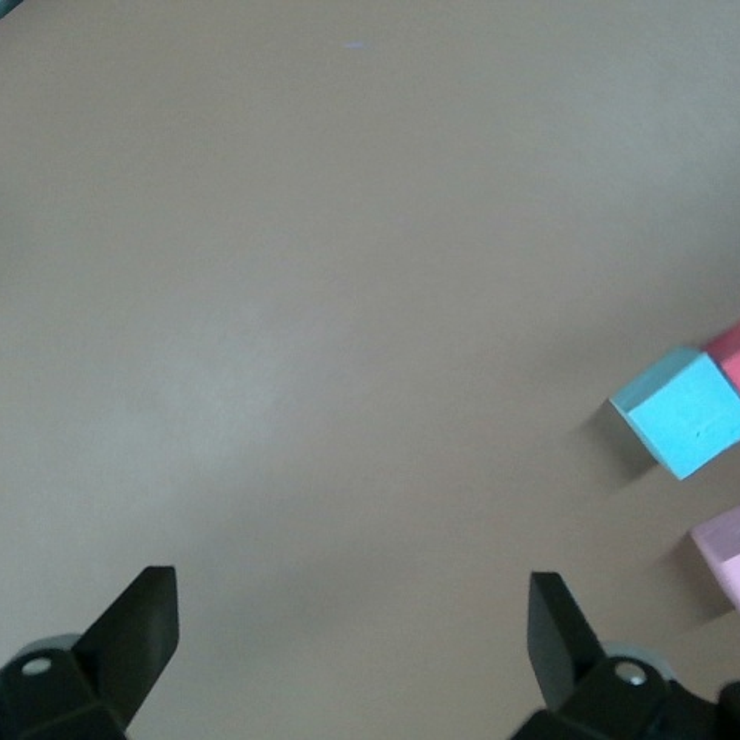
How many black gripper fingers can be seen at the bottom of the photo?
Two fingers
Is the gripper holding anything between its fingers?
No, it's empty
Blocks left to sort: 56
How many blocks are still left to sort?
There are 56 blocks left to sort.
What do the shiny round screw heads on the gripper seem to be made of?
Metal
